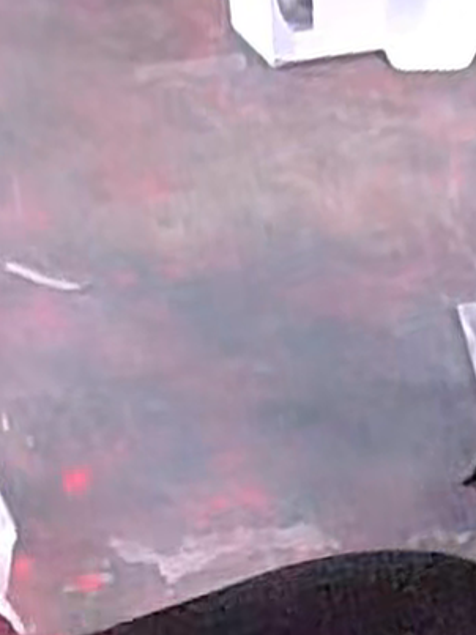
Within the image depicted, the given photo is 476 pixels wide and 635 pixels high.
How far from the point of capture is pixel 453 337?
45.29 inches

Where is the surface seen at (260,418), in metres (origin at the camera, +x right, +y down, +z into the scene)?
(0.021, 0.093, 1.135)

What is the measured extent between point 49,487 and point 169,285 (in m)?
0.28

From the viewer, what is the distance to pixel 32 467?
1108 millimetres

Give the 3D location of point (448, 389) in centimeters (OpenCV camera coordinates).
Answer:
(19.3, 6.6, 112.2)

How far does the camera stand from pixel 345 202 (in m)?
1.36

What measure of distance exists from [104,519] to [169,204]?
44.9cm

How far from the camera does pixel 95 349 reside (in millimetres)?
1216

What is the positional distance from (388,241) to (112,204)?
1.050 ft

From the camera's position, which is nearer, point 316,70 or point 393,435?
point 393,435

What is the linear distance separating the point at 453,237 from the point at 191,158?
13.59 inches

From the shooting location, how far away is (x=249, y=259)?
4.275 ft

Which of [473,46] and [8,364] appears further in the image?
[473,46]

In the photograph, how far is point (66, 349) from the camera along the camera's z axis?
1225mm

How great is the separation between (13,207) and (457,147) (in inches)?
19.83

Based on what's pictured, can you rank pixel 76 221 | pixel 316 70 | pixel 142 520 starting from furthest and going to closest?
pixel 316 70 → pixel 76 221 → pixel 142 520

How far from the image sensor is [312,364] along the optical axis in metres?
1.16

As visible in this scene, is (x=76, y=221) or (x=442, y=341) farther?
(x=76, y=221)

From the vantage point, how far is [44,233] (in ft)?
4.36

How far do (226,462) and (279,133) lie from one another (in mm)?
504

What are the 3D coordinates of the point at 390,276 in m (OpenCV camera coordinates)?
(0.151, -0.040, 1.231)

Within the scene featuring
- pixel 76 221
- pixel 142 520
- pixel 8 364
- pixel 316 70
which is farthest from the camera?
pixel 316 70

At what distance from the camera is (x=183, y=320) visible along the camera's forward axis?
4.032ft
